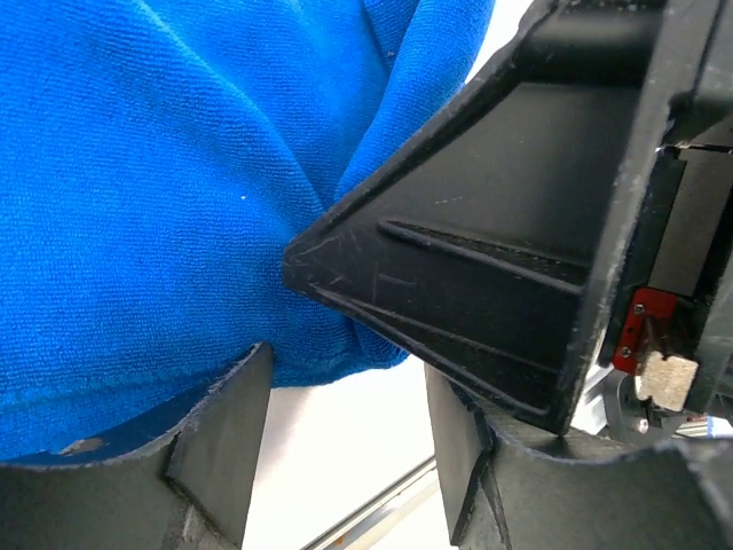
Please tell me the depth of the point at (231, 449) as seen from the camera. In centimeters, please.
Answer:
10.4 cm
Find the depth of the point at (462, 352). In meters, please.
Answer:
0.092 m
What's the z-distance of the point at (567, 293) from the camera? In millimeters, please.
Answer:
77 mm
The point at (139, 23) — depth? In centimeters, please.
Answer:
10.8 cm
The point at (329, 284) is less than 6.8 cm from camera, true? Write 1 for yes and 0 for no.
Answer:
0
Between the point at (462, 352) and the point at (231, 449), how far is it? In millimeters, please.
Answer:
58 mm
